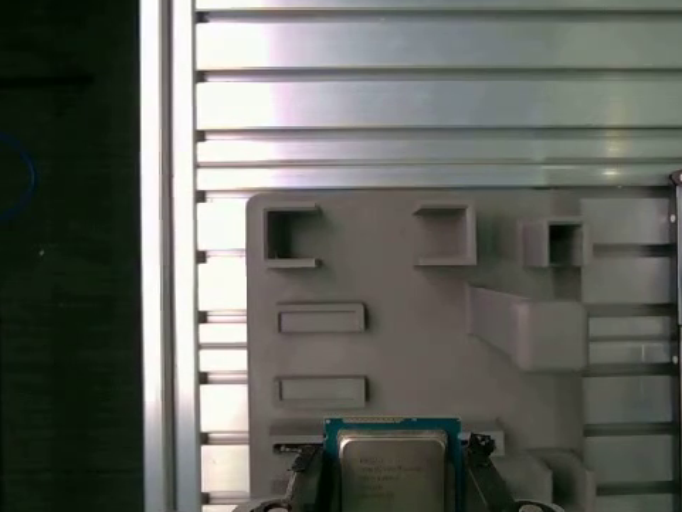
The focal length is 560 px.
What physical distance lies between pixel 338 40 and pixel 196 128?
11.1 cm

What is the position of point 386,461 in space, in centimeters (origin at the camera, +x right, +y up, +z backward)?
(1.2, -5.5, -15.0)

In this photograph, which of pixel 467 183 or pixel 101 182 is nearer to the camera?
pixel 467 183

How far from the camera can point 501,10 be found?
0.370m

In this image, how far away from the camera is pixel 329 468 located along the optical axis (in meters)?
0.151

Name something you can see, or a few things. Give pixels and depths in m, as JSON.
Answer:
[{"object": "cpu", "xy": [392, 490], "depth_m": 0.150}, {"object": "tray", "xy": [403, 329], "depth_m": 0.364}]

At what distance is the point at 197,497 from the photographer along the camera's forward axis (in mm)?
375

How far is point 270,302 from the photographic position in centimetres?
36.6

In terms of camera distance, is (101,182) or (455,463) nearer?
(455,463)

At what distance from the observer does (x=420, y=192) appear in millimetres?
366

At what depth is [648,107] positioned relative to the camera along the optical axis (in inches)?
14.52

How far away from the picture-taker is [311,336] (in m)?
0.365

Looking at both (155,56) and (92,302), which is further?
(92,302)

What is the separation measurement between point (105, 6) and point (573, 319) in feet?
4.271

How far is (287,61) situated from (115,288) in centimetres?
98.4

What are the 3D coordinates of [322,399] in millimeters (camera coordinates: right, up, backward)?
(-11, -90, -356)

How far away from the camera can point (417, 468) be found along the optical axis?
0.149m

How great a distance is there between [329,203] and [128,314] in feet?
3.222
